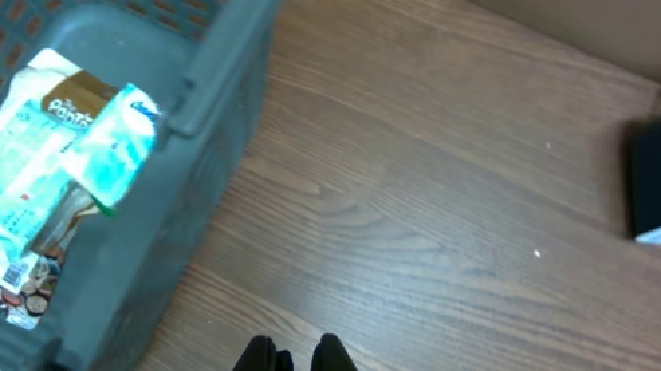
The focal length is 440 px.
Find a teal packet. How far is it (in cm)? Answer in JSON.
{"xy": [102, 160], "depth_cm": 29.1}
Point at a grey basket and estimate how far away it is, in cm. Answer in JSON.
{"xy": [158, 24], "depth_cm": 41.0}
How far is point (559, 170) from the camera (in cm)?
43.2
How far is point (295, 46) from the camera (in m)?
0.458
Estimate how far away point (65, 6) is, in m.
0.414
